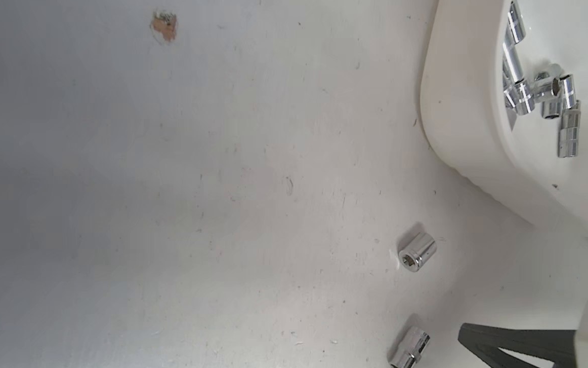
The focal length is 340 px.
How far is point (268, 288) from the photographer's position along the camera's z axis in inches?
7.01

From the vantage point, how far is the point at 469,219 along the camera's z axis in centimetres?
26.5

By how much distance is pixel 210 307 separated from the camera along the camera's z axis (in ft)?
0.538

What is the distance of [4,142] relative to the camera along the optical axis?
0.138 m

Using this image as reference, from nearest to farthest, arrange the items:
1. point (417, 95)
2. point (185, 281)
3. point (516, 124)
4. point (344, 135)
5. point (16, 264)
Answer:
point (16, 264), point (185, 281), point (344, 135), point (417, 95), point (516, 124)

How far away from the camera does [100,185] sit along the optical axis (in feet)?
0.490

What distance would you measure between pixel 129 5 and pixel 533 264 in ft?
1.238

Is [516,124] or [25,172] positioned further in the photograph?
[516,124]

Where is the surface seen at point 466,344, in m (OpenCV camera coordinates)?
(0.121, 0.105, 0.211)

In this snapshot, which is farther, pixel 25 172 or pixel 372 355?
pixel 372 355

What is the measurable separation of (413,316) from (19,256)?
0.217m

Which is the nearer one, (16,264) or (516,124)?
(16,264)

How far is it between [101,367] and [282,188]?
10.9cm

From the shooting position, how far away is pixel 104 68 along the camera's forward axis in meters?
0.154

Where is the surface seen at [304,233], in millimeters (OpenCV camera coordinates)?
(8, 27, 190)

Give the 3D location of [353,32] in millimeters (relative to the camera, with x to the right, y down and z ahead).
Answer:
(37, -81, 213)

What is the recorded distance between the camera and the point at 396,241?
0.224 m

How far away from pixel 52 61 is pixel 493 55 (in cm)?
19.0

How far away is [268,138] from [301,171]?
0.024 metres

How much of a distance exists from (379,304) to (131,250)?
14.7 cm

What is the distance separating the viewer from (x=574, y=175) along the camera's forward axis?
31.9cm

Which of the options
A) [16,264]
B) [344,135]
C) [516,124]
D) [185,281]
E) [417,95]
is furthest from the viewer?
[516,124]

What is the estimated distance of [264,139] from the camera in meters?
0.183
